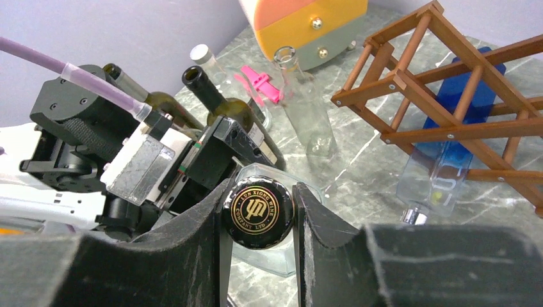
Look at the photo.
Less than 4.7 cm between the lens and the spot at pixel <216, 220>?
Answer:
no
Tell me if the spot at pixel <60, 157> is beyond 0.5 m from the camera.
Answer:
no
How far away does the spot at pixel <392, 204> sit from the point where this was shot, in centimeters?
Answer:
48.1 cm
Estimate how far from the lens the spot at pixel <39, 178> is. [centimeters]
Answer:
28.0 cm
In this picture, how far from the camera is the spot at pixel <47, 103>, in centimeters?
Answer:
22.2 cm
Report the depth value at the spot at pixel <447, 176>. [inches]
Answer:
16.2 in
